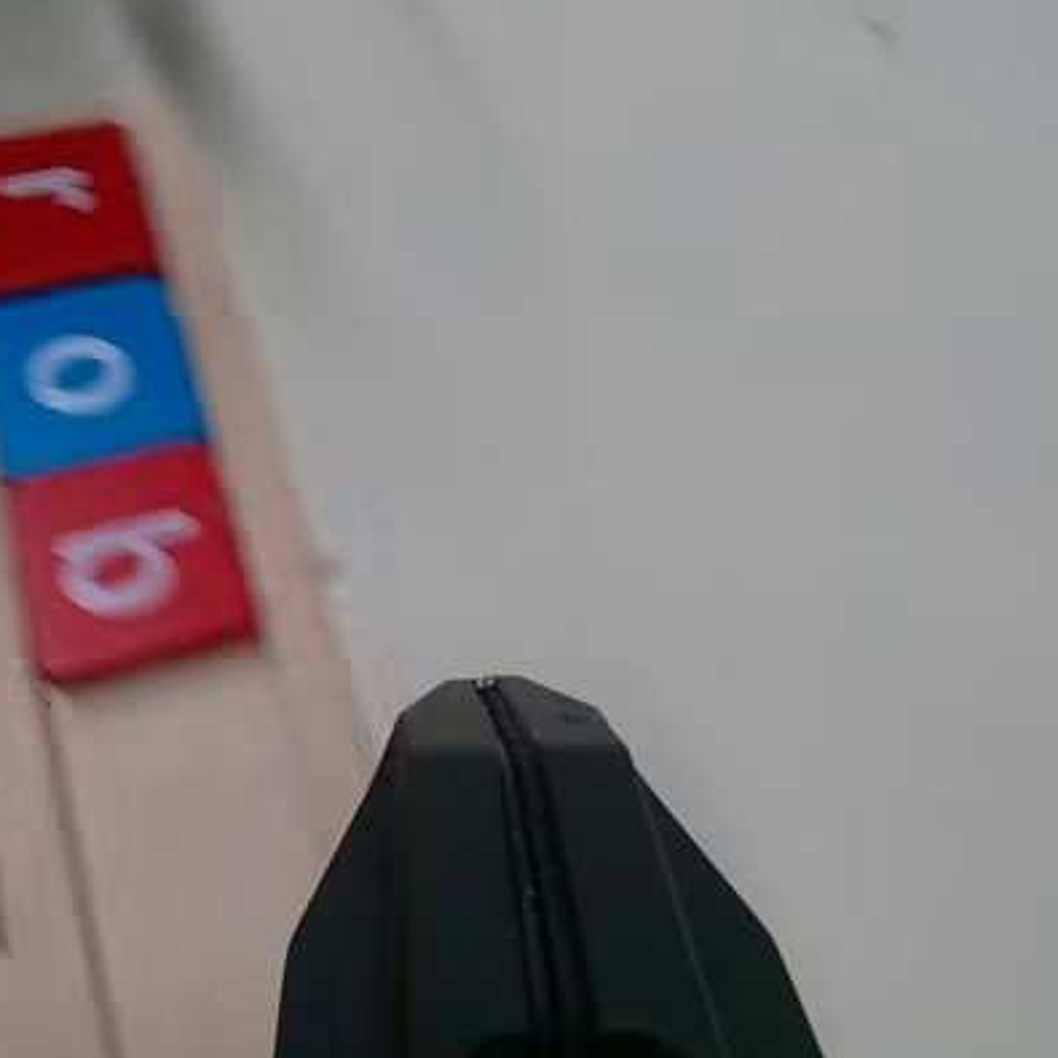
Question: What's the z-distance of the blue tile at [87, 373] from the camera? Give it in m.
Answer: 0.151 m.

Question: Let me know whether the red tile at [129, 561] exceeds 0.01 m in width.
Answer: Yes.

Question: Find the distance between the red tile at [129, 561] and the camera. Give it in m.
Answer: 0.141 m.

